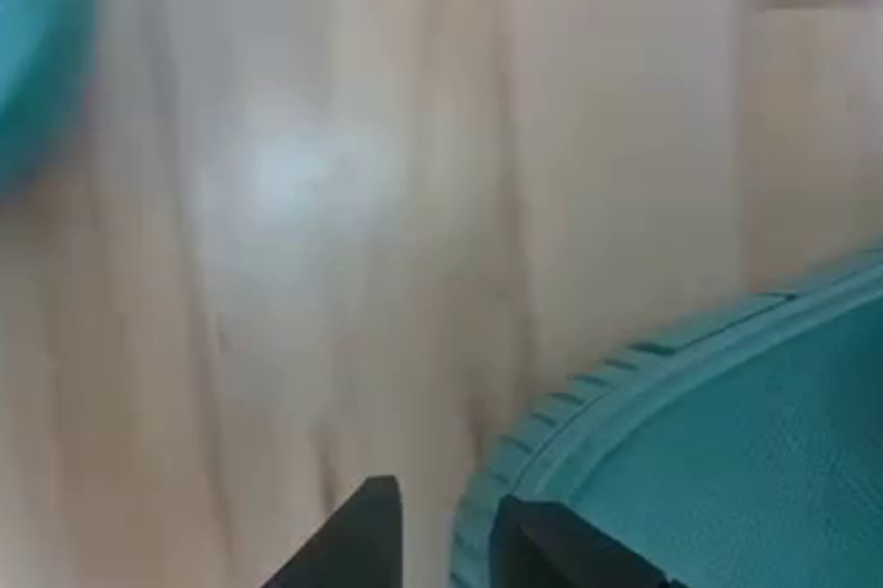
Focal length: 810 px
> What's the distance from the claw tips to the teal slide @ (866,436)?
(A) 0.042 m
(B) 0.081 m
B
